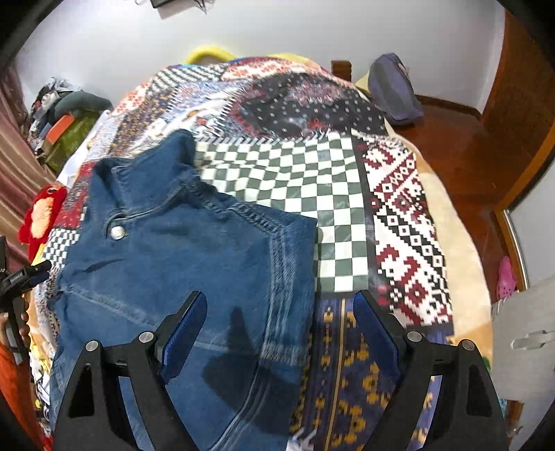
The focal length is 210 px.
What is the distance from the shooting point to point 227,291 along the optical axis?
162mm

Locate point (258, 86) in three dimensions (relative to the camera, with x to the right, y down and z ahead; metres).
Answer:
(-0.040, -0.280, 0.333)

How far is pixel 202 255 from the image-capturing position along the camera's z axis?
0.636 ft

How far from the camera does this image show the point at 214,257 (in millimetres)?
191

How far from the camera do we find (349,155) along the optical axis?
0.218 metres

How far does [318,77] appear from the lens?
0.348 meters

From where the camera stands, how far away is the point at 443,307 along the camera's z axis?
130 mm

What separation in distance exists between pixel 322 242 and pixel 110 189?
283 millimetres

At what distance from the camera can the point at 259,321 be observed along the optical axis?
0.146 meters

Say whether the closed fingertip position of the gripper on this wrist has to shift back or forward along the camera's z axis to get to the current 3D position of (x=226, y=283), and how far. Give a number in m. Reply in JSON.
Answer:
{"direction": "forward", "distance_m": 0.037}

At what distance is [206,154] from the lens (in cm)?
26.7

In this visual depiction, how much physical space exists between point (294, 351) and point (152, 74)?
5.495ft

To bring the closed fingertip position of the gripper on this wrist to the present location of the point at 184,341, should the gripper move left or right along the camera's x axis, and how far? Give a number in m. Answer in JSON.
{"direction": "left", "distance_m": 0.042}

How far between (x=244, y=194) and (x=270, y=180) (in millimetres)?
33

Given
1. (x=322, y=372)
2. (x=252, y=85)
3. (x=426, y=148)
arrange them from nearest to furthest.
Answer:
(x=322, y=372)
(x=252, y=85)
(x=426, y=148)

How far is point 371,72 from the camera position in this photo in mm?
937

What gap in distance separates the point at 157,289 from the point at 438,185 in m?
0.320

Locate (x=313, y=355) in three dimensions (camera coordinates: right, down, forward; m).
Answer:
(0.027, 0.096, 0.147)

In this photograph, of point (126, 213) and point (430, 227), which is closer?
point (430, 227)

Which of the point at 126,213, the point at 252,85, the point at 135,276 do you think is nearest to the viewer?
the point at 135,276

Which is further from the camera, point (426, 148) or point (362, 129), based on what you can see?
point (426, 148)

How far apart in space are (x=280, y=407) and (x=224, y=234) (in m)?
0.158

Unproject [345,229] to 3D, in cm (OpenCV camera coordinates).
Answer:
(5.8, -0.4, 18.3)

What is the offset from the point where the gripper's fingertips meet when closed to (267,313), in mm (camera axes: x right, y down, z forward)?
(-10, 22, 18)

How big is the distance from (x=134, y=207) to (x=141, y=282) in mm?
93

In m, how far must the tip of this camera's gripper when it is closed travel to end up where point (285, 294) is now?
0.023

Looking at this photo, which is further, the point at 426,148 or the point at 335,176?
the point at 426,148
